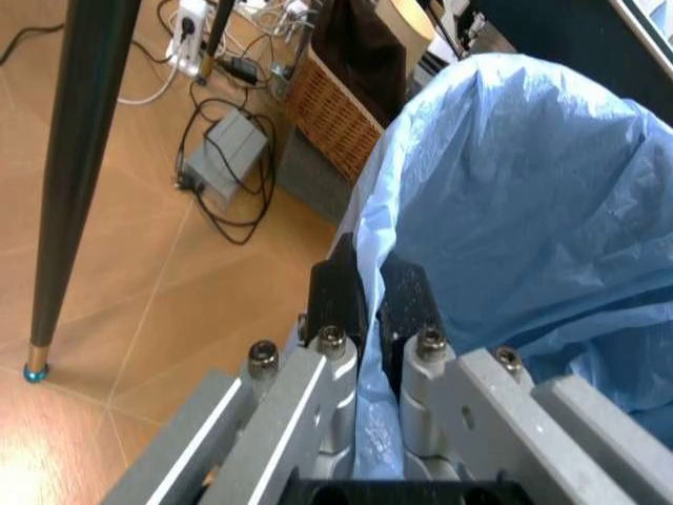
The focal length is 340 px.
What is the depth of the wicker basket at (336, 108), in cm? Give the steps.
True span ~ 18.1 cm
Opposite edges: (306, 135), (353, 94)
Span in pixels = sqrt((353 - 306)**2 + (135 - 94)**2) = 62 px
Depth = focal length * true span / span in pixels = 340 * 18.1 / 62 = 99.3 cm
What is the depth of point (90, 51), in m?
0.30
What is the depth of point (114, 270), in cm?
74.9
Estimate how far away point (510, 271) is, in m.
0.20
